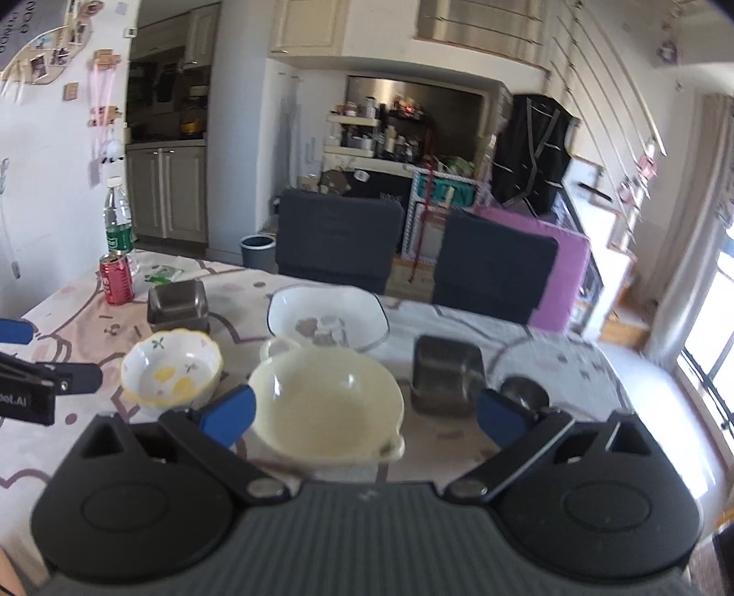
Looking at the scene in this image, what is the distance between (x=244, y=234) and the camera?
2344mm

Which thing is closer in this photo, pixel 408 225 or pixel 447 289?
pixel 447 289

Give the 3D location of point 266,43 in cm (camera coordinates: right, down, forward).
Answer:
(-63.0, -170.3, 160.5)

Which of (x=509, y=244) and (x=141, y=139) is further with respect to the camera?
(x=141, y=139)

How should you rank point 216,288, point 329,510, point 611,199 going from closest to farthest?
point 329,510
point 216,288
point 611,199

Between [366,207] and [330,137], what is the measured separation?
1345mm

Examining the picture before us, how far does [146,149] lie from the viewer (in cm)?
210.3

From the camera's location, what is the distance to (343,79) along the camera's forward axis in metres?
2.109

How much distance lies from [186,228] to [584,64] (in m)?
3.090

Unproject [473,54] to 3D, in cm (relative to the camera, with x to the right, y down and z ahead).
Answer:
(61.4, -146.7, 146.9)

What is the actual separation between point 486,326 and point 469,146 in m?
2.034

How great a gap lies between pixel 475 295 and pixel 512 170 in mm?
1066

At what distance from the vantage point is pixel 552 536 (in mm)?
40

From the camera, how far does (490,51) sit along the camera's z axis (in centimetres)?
146.0

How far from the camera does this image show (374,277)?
1.148 meters

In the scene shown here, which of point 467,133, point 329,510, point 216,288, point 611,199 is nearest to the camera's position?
point 329,510

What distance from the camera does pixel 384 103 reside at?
2071mm

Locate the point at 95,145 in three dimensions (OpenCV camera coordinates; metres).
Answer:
(-0.995, -0.616, 0.848)

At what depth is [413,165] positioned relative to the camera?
196.4 centimetres

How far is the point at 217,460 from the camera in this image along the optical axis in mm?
63

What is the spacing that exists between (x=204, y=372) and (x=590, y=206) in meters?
2.258

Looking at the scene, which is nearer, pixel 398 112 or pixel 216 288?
pixel 216 288

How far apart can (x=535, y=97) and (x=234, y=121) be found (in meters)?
1.898
